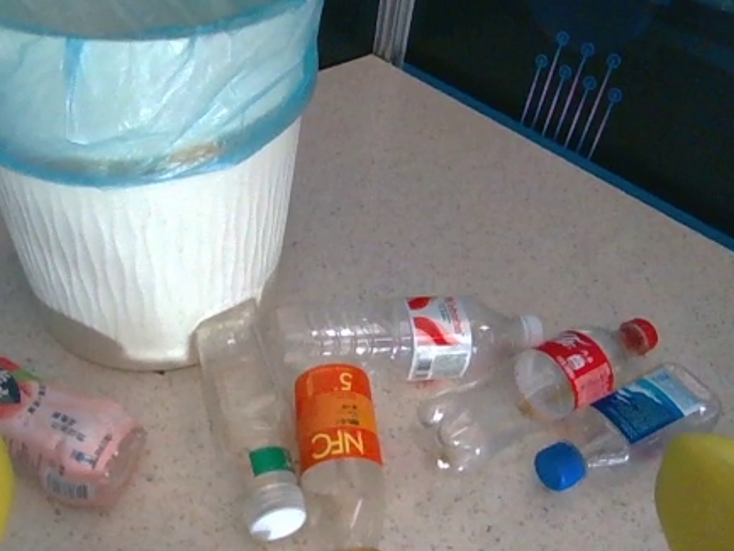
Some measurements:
<question>100 centimeters — is the spot at pixel column 182, row 328 closer than that to the camera? Reply YES or NO.</question>
<answer>YES</answer>
<question>At what distance from the camera does the spot at pixel column 606, row 400 appear?</question>
<answer>about 52.1 centimeters</answer>
<question>depth of the spot at pixel column 360, row 428</question>
<answer>about 46.8 centimeters</answer>
<question>At what distance from the camera does the spot at pixel column 729, row 168 appear?</question>
<answer>about 77.2 centimeters</answer>
<question>From the camera, how far is the spot at pixel column 153, row 523?</question>
<answer>about 45.7 centimeters</answer>
